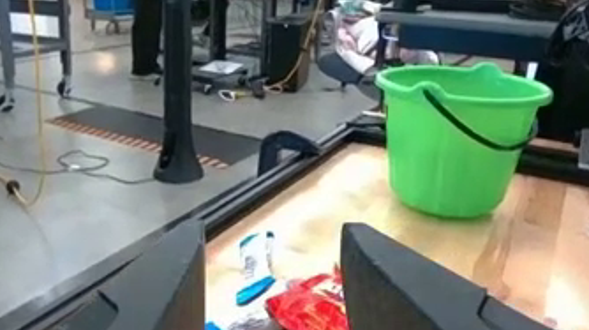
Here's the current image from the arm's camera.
**Question:** What is the two-direction offset between the gripper axis and the red candy packet near column 307, row 307?
**Answer:** 1.8 inches right and 7.0 inches down

**Question:** Which way to the bucket near column 459, row 108 from the tool tip, left or right?
**Answer:** right

**Question:** how far forward along the gripper's axis is the bucket near column 459, row 108 relative to the finger tips
**Answer:** roughly 15.5 inches

